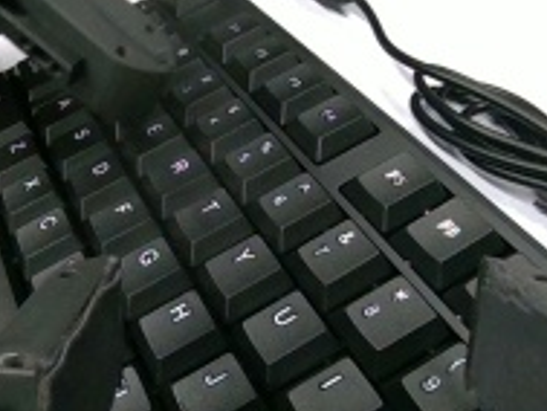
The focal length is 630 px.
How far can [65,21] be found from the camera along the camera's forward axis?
151 mm

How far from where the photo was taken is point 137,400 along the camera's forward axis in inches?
4.87

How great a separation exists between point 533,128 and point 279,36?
0.08m

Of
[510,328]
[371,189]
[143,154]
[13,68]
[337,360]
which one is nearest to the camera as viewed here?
[510,328]

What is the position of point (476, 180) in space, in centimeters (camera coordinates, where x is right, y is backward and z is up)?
(5.4, -17.3, 0.6)

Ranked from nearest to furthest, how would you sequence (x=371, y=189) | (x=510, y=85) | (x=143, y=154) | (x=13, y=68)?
(x=371, y=189), (x=143, y=154), (x=510, y=85), (x=13, y=68)

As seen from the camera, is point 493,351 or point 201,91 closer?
point 493,351

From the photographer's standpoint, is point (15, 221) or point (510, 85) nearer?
point (15, 221)

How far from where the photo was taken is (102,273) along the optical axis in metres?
0.08

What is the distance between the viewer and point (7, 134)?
0.20 metres

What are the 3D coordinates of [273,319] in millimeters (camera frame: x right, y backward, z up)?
(0, -130, -24)

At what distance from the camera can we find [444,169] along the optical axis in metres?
0.15

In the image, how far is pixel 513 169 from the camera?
0.16 metres

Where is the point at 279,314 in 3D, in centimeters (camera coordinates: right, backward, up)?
(0.1, -13.1, -2.3)

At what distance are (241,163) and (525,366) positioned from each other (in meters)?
0.10

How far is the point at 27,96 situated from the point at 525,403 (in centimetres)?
18.4

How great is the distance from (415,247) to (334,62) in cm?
10.3

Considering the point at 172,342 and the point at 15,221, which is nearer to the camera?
the point at 172,342

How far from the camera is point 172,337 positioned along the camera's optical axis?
13.2cm

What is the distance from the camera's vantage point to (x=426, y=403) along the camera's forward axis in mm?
112

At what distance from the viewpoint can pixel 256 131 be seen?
0.17m

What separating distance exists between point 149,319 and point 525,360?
0.08 metres

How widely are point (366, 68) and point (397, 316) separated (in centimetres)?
11.3
